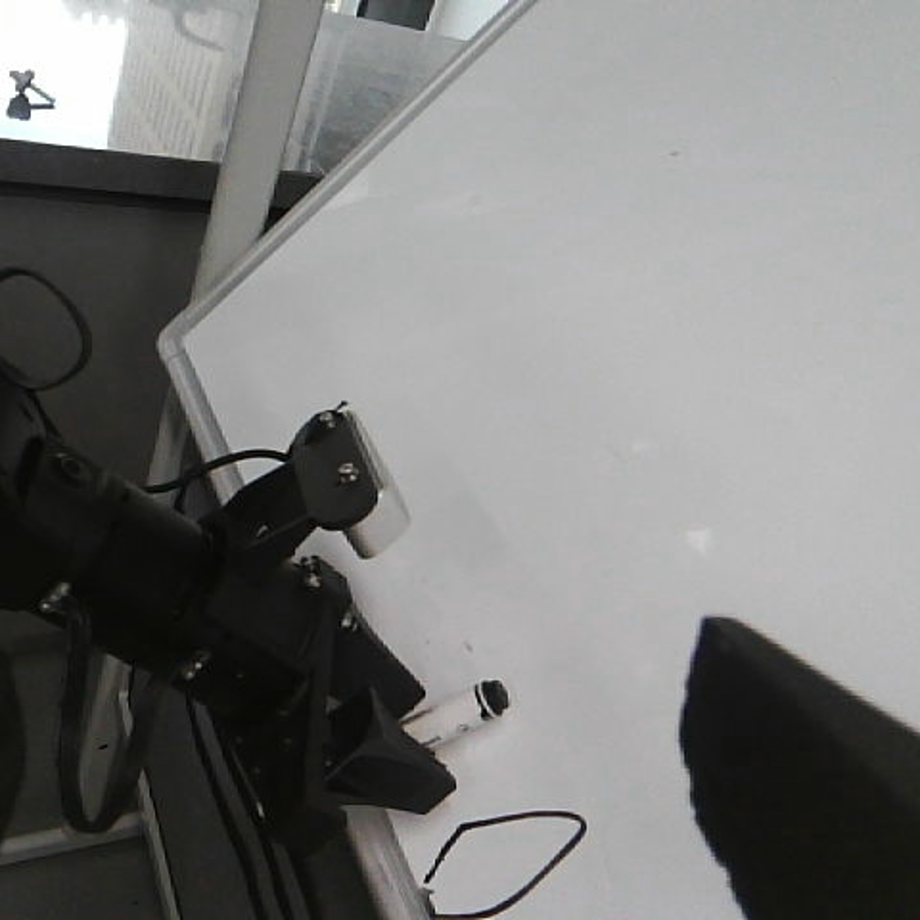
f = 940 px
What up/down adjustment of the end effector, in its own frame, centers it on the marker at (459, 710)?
Down: 185mm.

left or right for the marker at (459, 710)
right

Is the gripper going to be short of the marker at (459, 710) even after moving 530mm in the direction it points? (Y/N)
N.

